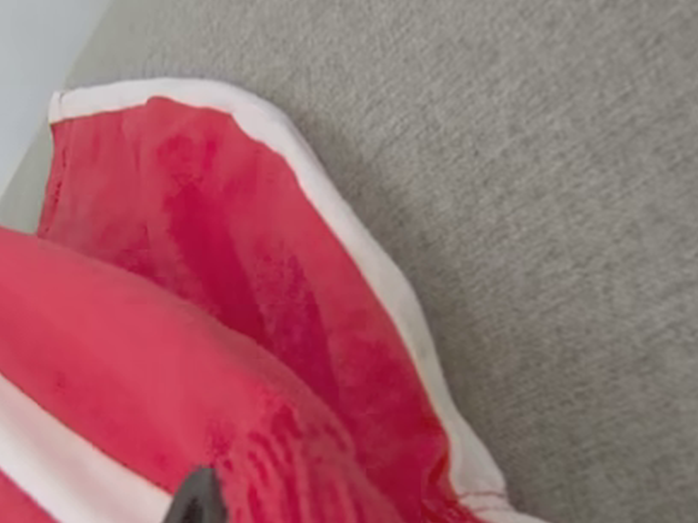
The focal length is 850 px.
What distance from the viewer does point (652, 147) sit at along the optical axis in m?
0.130

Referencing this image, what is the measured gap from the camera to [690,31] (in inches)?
5.11

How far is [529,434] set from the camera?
13.5cm

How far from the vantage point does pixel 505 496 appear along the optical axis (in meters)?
0.135

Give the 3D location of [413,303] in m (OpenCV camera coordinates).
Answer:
(0.011, 0.008, 0.156)

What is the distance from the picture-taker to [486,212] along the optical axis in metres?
0.151

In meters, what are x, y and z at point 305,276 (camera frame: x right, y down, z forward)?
(-0.009, 0.003, 0.169)

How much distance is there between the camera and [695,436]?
0.381 feet

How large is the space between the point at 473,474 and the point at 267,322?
2.30 inches

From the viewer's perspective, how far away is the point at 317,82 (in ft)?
0.666

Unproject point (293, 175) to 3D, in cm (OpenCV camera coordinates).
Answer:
(-1.3, -1.8, 18.4)

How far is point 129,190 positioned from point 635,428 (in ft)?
0.537

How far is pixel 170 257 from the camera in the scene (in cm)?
21.0

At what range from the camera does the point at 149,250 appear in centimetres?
22.1

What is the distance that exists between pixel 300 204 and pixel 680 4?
0.259 ft
